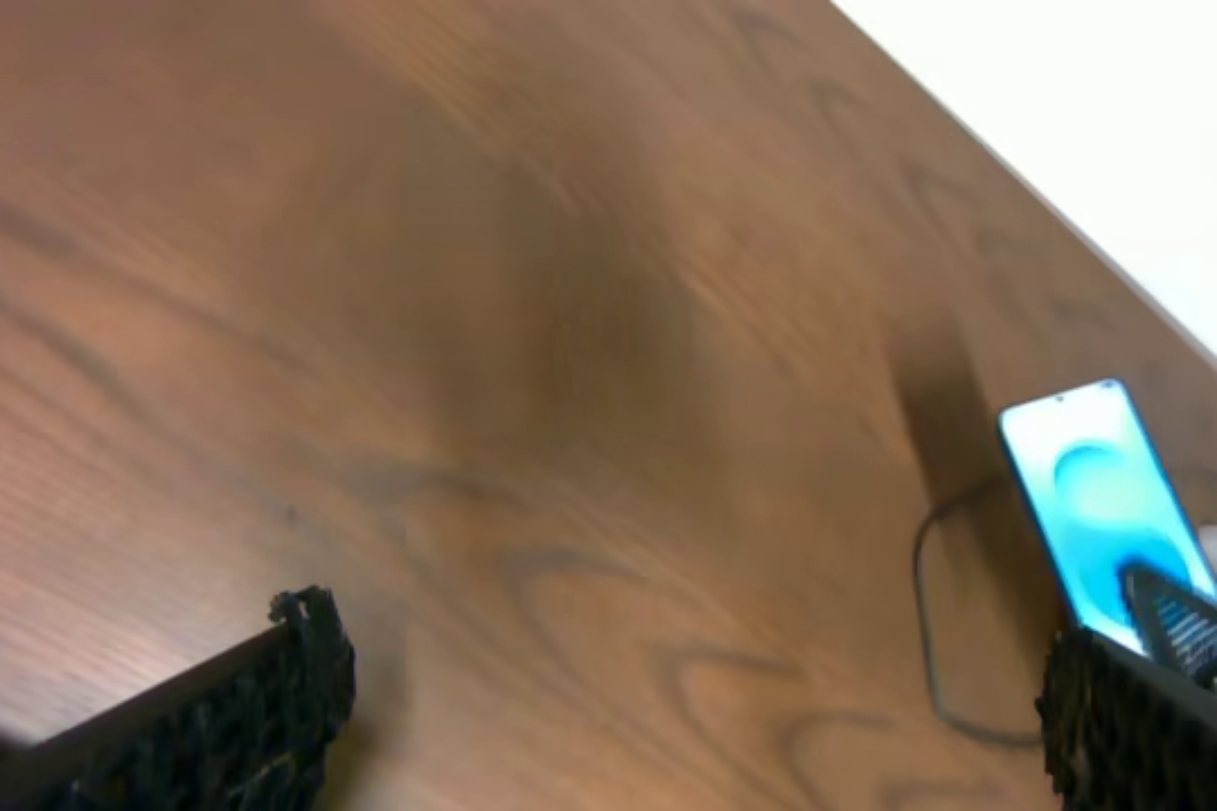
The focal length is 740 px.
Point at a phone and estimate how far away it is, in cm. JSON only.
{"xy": [1103, 503], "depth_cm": 38.3}
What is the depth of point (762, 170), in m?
0.572
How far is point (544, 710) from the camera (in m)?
0.411
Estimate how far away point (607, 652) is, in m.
0.434
